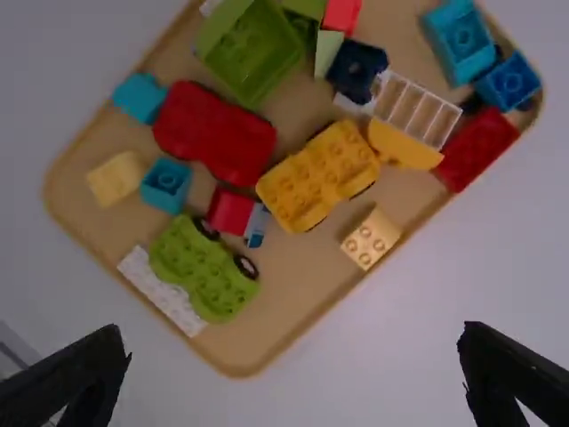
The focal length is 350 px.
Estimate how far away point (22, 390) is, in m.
0.061
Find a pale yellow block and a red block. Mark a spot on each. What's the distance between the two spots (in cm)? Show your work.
Pale yellow block: at (371, 238), depth: about 29.2 cm
Red block: at (477, 148), depth: about 27.5 cm
Gap across the image: about 11.0 cm
Depth gap = 29.2 - 27.5 = 1.7 cm
Straight-line distance = sqrt(gap across the image^2 + depth gap^2) = sqrt(11.0^2 + 1.7^2) = 11.1 cm
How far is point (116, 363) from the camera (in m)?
0.091
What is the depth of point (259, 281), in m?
0.313
